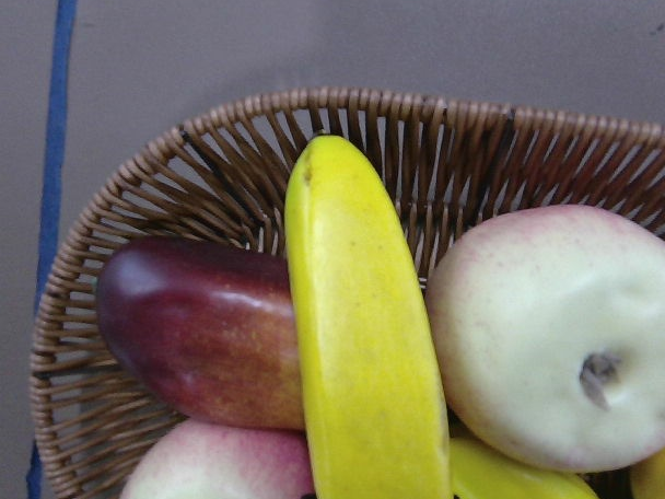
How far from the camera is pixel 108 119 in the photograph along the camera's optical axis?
0.741 ft

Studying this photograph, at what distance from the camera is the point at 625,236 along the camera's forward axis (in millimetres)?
140

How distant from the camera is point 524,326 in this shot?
13.5cm

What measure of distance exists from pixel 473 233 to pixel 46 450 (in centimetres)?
18.3

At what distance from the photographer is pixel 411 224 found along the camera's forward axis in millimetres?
199

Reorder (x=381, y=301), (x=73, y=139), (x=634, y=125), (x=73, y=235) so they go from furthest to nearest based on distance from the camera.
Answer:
(x=73, y=139)
(x=73, y=235)
(x=634, y=125)
(x=381, y=301)

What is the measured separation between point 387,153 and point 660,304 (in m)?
0.10

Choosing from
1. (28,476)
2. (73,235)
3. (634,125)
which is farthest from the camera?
(28,476)

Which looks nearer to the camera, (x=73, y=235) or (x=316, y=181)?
(x=316, y=181)

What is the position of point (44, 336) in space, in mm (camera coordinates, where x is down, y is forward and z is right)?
(33, 193, -110)

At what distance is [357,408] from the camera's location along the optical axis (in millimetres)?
123

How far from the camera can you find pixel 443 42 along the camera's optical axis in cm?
20.1

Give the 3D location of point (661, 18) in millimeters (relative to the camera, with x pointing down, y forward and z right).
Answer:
(-87, 189, 123)

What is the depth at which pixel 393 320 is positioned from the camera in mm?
126

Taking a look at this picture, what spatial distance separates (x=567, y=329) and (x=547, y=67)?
0.11m

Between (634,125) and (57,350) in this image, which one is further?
(57,350)

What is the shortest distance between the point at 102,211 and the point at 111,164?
0.179ft

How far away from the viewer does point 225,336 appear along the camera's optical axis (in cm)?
16.2

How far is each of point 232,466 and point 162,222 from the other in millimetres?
94

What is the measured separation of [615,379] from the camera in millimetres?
132

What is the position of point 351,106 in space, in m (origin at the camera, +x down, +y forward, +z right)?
(-0.046, 0.163, 0.006)

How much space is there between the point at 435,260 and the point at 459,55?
0.08m

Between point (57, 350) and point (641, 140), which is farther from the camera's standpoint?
point (57, 350)
